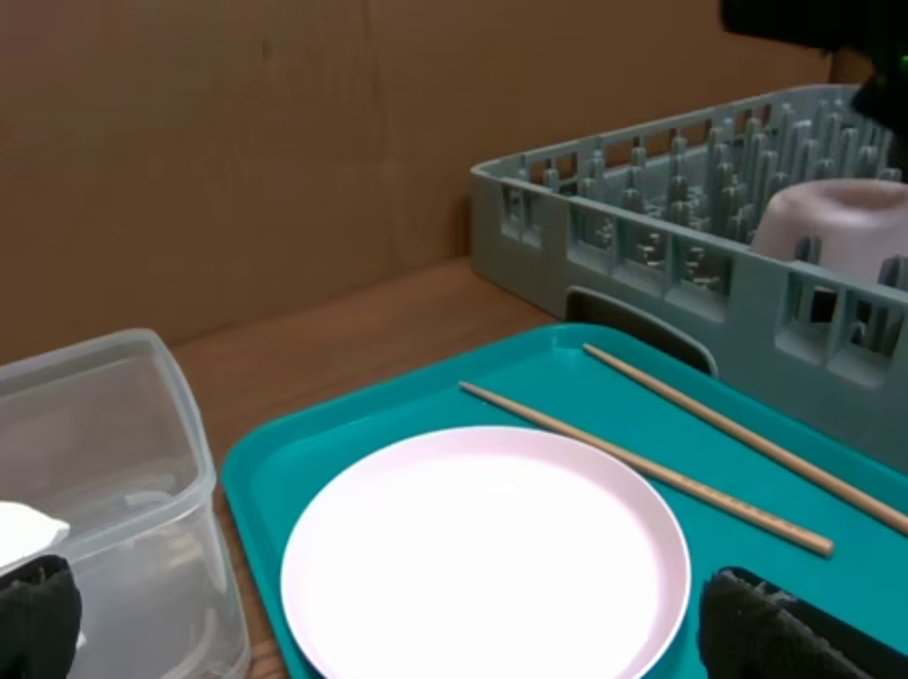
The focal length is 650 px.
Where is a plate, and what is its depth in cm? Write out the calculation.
Location: (486, 571)
Edge pixels: (281, 573), (688, 573)
Size in pixels = 688 - 281 = 407 px
Physical size ~ 18.2 cm
Distance from the camera = focal length * physical size / size in pixels = 650 * 18.2 / 407 = 29.1 cm
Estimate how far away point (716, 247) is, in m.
0.39
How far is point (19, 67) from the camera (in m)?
0.47
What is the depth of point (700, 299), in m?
0.42
